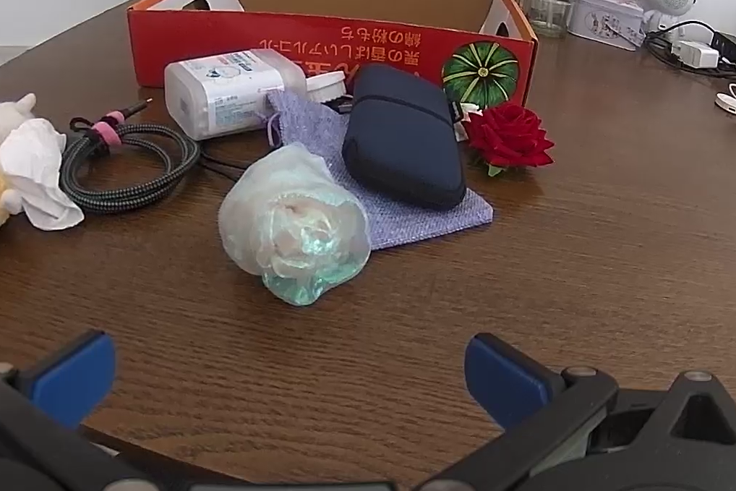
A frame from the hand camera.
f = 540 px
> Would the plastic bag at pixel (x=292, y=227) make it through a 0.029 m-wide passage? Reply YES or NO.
NO
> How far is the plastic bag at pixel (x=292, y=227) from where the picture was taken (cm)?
Around 21.4 cm
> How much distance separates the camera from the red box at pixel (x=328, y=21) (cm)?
Around 38.0 cm
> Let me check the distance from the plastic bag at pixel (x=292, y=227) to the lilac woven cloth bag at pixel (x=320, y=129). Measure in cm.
Around 14.1 cm
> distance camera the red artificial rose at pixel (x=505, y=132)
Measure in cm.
Around 31.9 cm
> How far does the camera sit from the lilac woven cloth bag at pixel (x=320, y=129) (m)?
Around 0.341 m
